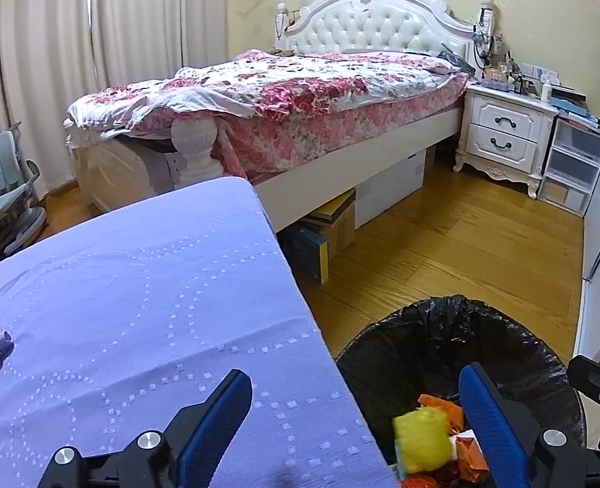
Q: closer one? the black-lined trash bin at (457, 323) / the bed at (307, 102)
A: the black-lined trash bin
Q: What's the distance to the purple-clothed table at (134, 334) from the camera position?
A: 19.3 cm
Q: Need depth of the white nightstand at (506, 137) from the camera.
A: 149.8 cm
Q: From where the camera stands, is point (90, 413) or point (365, 155) closer?
A: point (90, 413)
Q: How far is point (255, 53) from where the picture was taken?
A: 223.3 cm
Q: how far away is point (124, 114) from the camera in this shot
A: 79.9 cm
Q: Q: distance between the white nightstand at (506, 137) and the purple-clothed table at (134, 334)?
A: 190.4 cm
